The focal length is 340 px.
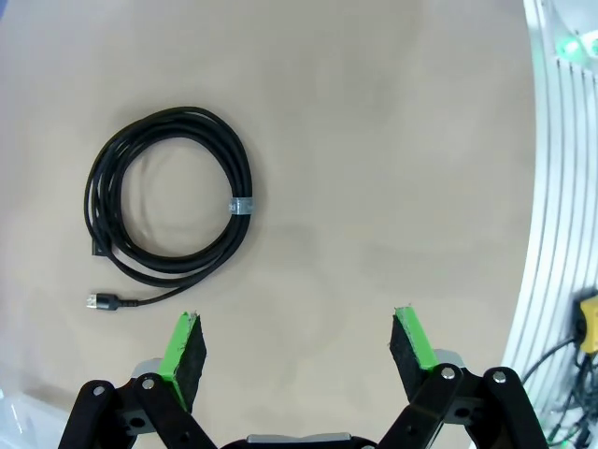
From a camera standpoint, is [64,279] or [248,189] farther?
[64,279]

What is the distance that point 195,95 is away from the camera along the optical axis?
9.72 inches

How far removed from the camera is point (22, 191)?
262mm

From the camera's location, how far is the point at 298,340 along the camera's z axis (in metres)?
0.268

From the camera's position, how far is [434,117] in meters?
0.243

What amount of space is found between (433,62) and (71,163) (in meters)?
0.325

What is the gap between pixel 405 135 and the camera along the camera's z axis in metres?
0.245

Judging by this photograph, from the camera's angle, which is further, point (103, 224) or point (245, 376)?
point (245, 376)

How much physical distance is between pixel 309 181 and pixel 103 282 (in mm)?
202

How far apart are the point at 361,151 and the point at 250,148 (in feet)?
0.273

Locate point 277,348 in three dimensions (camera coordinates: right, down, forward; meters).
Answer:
(-0.017, 0.097, 0.269)

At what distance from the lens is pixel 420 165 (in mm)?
248

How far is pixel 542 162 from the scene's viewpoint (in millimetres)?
379

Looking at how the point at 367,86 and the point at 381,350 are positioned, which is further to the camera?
the point at 381,350

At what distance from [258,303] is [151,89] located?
0.647ft

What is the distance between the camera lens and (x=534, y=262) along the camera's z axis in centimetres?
39.6

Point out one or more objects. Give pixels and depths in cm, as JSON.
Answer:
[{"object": "coil", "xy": [169, 196], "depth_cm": 25.7}]

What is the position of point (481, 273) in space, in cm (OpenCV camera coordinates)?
(15.6, 3.6, 25.7)
